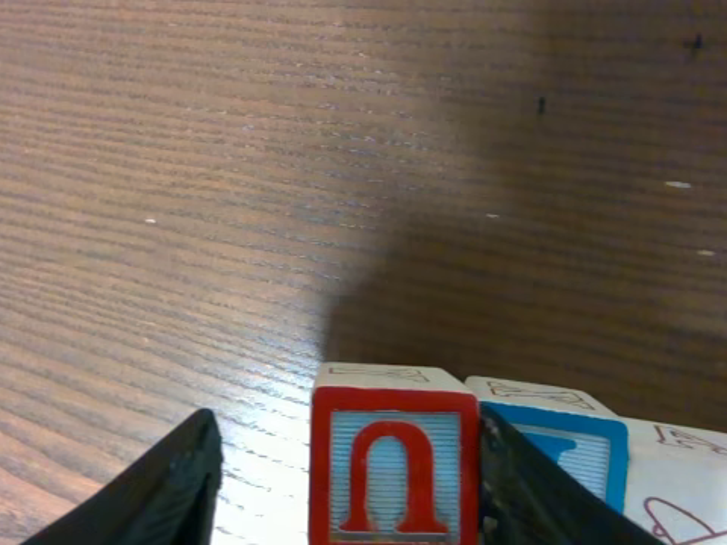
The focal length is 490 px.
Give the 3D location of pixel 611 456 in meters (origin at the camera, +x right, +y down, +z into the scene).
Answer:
(0.047, 0.035, 0.095)

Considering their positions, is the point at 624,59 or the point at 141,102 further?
the point at 141,102

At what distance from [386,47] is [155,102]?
7.4 centimetres

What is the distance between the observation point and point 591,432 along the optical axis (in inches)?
3.78

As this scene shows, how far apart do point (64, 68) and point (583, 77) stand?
15.9cm

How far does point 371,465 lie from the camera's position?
83mm

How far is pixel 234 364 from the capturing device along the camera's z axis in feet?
0.463

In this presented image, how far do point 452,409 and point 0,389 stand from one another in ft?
0.501

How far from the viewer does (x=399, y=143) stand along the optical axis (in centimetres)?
13.6

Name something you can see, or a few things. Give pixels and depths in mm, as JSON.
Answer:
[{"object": "blue-faced block", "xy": [567, 439], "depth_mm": 97}, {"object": "white-faced block", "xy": [718, 492], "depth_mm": 92}]

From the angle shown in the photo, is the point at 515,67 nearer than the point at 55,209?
Yes

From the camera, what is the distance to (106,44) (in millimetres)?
154

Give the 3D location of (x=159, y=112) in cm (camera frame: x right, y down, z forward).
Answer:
(-6.4, -5.0, 14.9)

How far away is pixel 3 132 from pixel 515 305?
0.174 metres

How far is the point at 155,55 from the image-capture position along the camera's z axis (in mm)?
151

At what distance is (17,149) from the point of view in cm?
15.8

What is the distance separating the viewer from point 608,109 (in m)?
0.127
